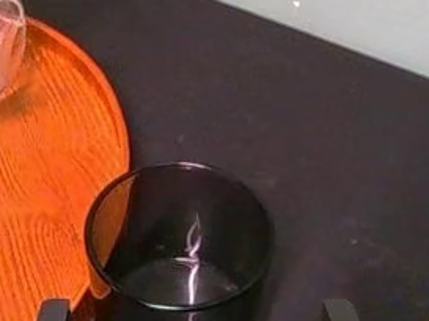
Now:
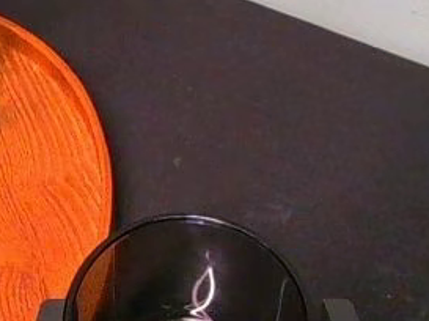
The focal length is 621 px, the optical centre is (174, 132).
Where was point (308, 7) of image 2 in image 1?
[295, 14]
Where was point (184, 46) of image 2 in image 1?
[188, 46]
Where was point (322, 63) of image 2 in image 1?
[306, 61]
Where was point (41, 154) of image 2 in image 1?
[68, 130]
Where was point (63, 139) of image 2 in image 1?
[86, 118]
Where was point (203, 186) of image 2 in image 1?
[203, 156]
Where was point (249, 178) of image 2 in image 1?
[242, 151]
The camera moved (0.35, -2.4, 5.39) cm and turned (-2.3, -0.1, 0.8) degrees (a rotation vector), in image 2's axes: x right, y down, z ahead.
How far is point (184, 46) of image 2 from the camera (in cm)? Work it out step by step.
Match in image 1: (188, 46)
Lens distortion: small
Without the rotation = (188, 46) rotated by (2.3, 0.1, -0.8) degrees = (188, 20)
Shift in y = 20 - 46 = -26 px
Pixels from centre = 20 - 132 = -112 px
Depth = (focal length · move down - pixels from centre · move ahead) / shift = (621 · (-2.4) - (-112) · 5.39) / (-26) = (-1490.4 - (-603.68)) / (-26) = -886.72 / (-26) = 34.1 cm
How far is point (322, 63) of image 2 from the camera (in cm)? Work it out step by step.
Match in image 1: (306, 61)
Lens distortion: small
Without the rotation = (306, 61) rotated by (2.3, 0.1, -0.8) degrees = (307, 34)
Shift in y = 34 - 63 = -29 px
Pixels from centre = 34 - 132 = -98 px
Depth = (focal length · move down - pixels from centre · move ahead) / shift = (621 · (-2.4) - (-98) · 5.39) / (-29) = (-1490.4 - (-528.22)) / (-29) = -962.18 / (-29) = 33.2 cm
